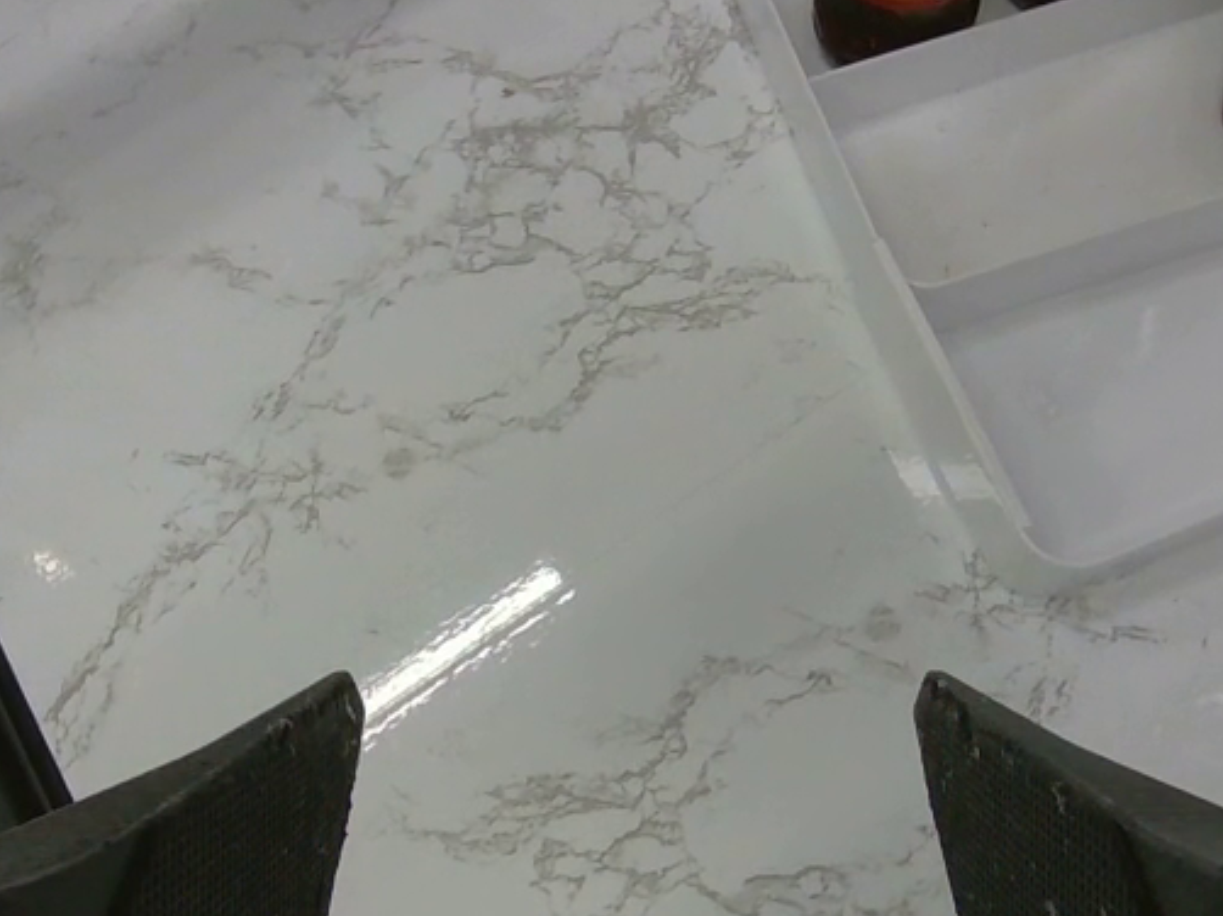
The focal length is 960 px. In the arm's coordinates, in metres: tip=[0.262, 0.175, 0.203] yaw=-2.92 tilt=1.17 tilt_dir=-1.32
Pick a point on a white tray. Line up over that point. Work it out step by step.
White tray: pixel (1151, 322)
Spot straight below the gripper: (678, 790)
Gap right in the picture ≈ 0.184 m
Gap up in the picture ≈ 0.171 m
Picture right, in the arm's axes = (cos(yaw), sin(yaw)) = (cos(-2.92), sin(-2.92)) = (-0.976, -0.220)
Picture up, in the arm's axes = (-sin(yaw), cos(yaw)) = (0.220, -0.976)
Move = gap right × picture right + gap up × picture up = 0.184 × (-0.976, -0.220) + 0.171 × (0.220, -0.976) = (-0.142, -0.207) m
Goal = tip + move = (0.262, 0.175) + (-0.142, -0.207) = (0.120, -0.032) m
Distance to move = √((-0.142)² + (-0.207)²) = 0.251 m
Already lined up (within 0.02 m)? 0.251 ≥ 0.02, so no
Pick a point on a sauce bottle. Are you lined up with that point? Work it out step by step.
Sauce bottle: pixel (863, 18)
Spot straight below the gripper: (678, 790)
Gap right in the picture ≈ 0.079 m
Gap up in the picture ≈ 0.286 m
Picture right, in the arm's axes = (cos(yaw), sin(yaw)) = (cos(-2.92), sin(-2.92)) = (-0.976, -0.220)
Picture up, in the arm's axes = (-sin(yaw), cos(yaw)) = (0.220, -0.976)
Move = gap right × picture right + gap up × picture up = 0.079 × (-0.976, -0.220) + 0.286 × (0.220, -0.976) = (-0.014, -0.297) m
Goal = tip + move = (0.262, 0.175) + (-0.014, -0.297) = (0.248, -0.122) m
Distance to move = √((-0.014)² + (-0.297)²) = 0.297 m
Lined up (within 0.02 m)? 0.297 ≥ 0.02, so no
